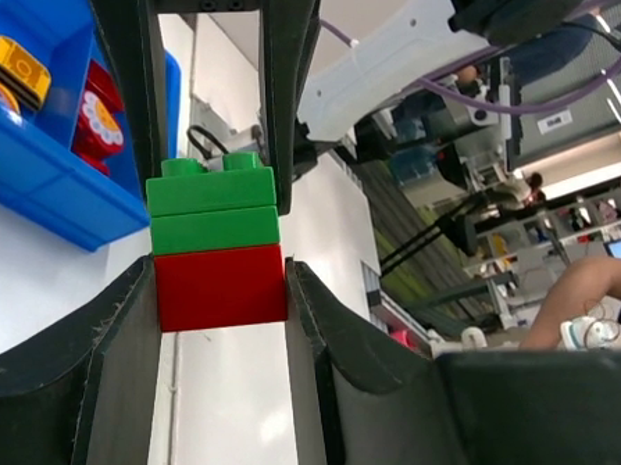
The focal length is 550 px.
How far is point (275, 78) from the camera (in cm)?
14.7
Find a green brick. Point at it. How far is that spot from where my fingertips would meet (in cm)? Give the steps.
Where the fingertips would meet: at (223, 271), depth ≈ 14.9 cm
Green brick: at (235, 229), depth ≈ 13.5 cm
Ahead = object depth − fingertip depth = 13.5 − 14.9 = -1.4 cm
Right of the fingertips ≈ 0.4 cm
Down from the fingertips ≈ -1.2 cm
Distance = √(ahead² + right² + down²) = √((-1.4)² + 0.4² + (-1.2)²) = 1.9 cm
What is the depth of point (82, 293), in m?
0.442
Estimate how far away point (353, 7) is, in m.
0.850
